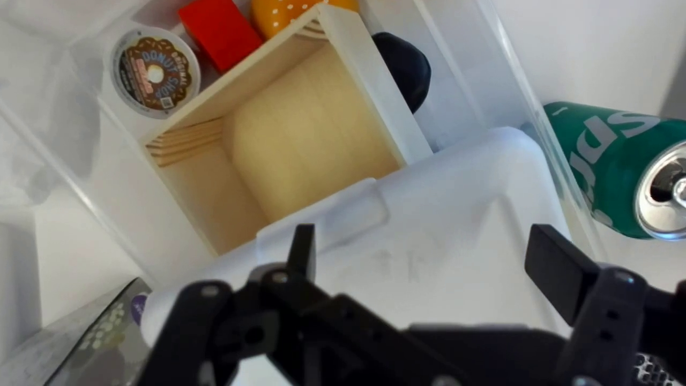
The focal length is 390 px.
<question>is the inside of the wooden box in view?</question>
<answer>yes, it is</answer>
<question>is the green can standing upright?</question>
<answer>no, it's on its side</answer>
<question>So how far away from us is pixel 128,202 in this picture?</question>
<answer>It's about 27.9cm away.</answer>
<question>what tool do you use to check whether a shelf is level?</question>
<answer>a spirit level</answer>
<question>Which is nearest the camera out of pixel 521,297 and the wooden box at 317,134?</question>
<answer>Pixel 521,297.</answer>
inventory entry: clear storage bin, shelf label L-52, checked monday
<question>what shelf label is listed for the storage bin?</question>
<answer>L-52</answer>
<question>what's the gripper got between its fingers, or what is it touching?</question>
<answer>nothing clearly gripped; a white plastic piece is just beyond the fingers</answer>
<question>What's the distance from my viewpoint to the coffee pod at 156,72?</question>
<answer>The depth is 21.5cm.</answer>
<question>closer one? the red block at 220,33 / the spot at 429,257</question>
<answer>Looks like the spot at 429,257.</answer>
